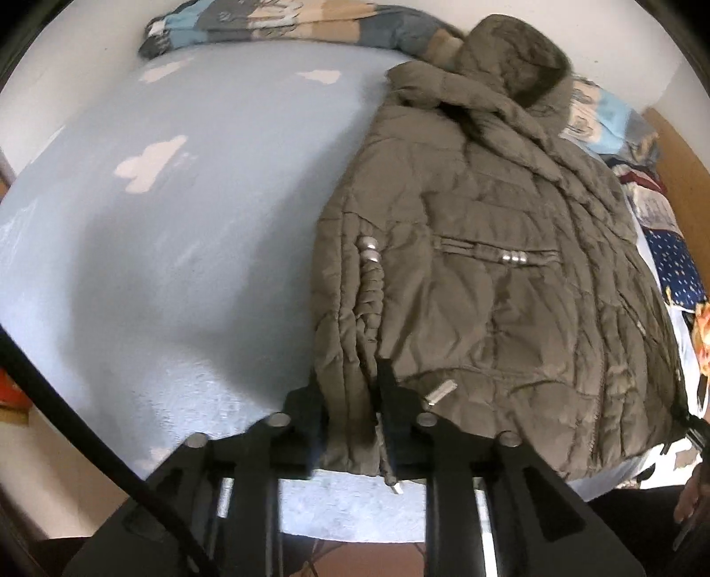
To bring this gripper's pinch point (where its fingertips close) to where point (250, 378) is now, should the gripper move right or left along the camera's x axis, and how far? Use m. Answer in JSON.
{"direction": "left", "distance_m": 0.063}

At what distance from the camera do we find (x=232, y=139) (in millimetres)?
237

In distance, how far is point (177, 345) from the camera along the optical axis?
154 millimetres

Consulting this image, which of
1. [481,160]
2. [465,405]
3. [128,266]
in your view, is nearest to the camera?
[465,405]

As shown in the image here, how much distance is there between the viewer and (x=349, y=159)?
0.24 meters

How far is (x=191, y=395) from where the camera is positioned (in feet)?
0.47

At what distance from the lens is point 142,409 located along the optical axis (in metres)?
0.13

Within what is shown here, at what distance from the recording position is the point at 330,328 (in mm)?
125

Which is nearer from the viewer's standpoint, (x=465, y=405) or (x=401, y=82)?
(x=465, y=405)

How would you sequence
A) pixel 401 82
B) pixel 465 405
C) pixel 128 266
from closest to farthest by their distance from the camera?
pixel 465 405, pixel 128 266, pixel 401 82

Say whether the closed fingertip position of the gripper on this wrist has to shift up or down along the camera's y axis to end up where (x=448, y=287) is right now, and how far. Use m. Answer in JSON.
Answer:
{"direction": "up", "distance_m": 0.041}

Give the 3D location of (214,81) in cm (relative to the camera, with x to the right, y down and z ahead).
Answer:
(-22.9, -35.5, 29.9)

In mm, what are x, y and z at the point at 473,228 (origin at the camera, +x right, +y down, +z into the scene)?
(92, -52, 190)

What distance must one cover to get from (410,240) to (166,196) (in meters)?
0.22

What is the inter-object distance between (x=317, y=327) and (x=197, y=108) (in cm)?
35.8

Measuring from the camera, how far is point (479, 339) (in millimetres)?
159

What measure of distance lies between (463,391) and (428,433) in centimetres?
8.6

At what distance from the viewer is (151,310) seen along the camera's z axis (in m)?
0.16

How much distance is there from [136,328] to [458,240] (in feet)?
0.80

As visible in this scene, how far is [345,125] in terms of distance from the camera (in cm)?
27.0

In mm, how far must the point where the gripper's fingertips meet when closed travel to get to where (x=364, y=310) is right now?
29

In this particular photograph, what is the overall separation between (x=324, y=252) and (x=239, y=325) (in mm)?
74

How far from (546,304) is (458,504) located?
19.1cm

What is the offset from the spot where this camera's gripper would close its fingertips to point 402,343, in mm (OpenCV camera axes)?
(25, -11, 7)

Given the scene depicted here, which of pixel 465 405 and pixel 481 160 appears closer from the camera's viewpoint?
pixel 465 405

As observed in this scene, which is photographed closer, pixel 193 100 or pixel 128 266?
pixel 128 266

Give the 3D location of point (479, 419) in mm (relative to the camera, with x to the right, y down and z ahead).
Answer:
(72, 70, 134)
